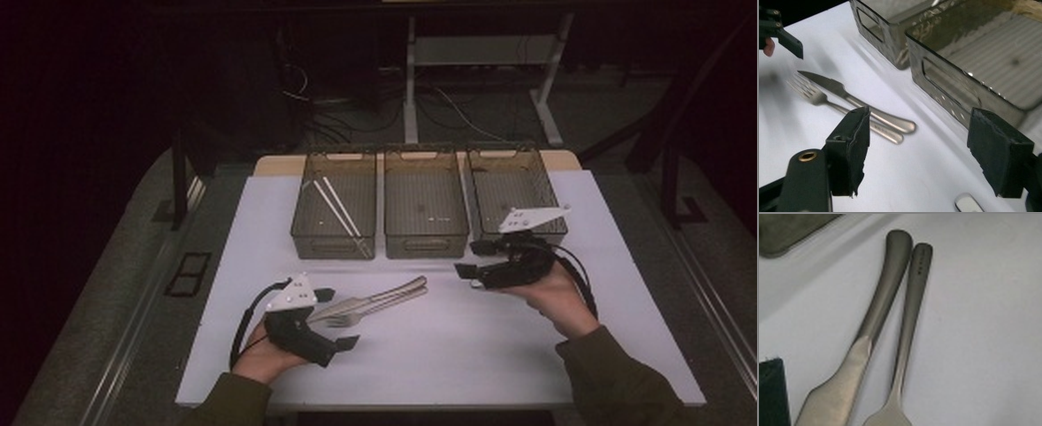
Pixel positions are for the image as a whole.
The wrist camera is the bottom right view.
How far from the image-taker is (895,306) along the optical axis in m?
0.205

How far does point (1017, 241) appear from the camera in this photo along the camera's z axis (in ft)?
0.864

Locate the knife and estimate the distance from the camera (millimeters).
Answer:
(835, 421), 149 millimeters

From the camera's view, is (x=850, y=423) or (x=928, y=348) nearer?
(x=850, y=423)

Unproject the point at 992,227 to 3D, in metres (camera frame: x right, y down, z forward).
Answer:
(0.073, -0.072, 0.275)

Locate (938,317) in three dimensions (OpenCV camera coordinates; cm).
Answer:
(2.2, -0.1, 20.1)

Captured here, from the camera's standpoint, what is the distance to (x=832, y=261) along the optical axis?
230 millimetres

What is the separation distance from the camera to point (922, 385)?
16.8 centimetres

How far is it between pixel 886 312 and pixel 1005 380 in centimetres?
7.4

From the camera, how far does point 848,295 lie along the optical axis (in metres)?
0.210

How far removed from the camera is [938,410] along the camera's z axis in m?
0.158

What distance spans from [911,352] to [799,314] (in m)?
0.065

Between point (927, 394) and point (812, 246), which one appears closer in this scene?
point (927, 394)

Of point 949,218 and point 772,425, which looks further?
point 949,218

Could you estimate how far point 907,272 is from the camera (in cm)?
22.8

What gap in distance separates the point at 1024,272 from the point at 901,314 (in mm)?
97

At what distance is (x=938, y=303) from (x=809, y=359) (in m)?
0.081

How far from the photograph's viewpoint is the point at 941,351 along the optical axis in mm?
184
